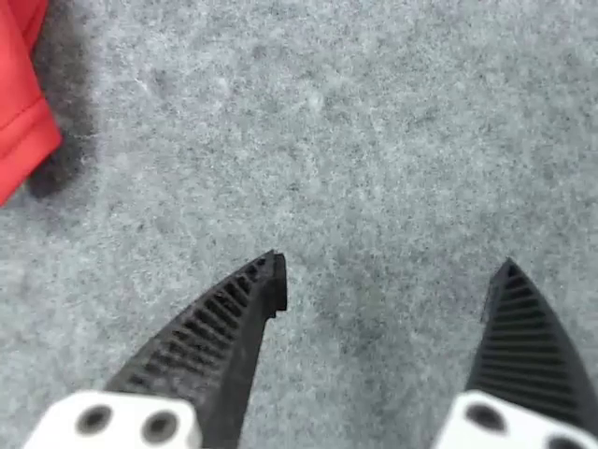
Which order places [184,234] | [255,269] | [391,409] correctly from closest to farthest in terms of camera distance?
1. [255,269]
2. [391,409]
3. [184,234]

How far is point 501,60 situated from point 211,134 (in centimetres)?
12.3

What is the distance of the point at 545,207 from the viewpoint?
6.29 inches

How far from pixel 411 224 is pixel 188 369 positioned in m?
0.105

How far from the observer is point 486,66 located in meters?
0.174

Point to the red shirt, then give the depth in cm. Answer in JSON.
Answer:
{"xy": [19, 112], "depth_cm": 15.5}

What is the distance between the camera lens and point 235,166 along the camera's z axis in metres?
0.172

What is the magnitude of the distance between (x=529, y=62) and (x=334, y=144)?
0.283 feet

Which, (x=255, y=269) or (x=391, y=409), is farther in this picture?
(x=391, y=409)

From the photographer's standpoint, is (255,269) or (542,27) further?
(542,27)

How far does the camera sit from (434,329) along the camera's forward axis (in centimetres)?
15.2

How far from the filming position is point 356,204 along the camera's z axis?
16.5cm

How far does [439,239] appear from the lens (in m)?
0.160

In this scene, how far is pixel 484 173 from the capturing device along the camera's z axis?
16.5cm

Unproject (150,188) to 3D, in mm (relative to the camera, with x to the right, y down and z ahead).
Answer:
(-58, -12, 173)

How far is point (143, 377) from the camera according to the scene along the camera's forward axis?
3.32 inches

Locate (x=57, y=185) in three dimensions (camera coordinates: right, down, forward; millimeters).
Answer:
(-98, -14, 177)
